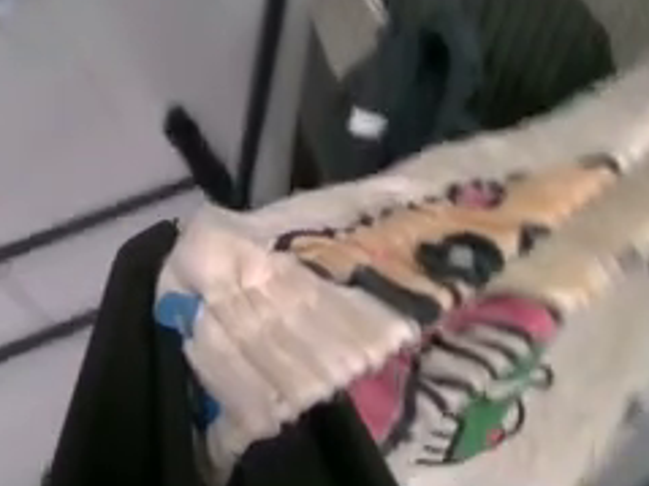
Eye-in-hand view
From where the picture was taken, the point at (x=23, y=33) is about 1.4m away.
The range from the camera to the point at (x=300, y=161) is 1.2m.
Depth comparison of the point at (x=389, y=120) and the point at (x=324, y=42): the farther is the point at (x=324, y=42).
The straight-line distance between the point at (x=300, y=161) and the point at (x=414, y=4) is 0.3m.
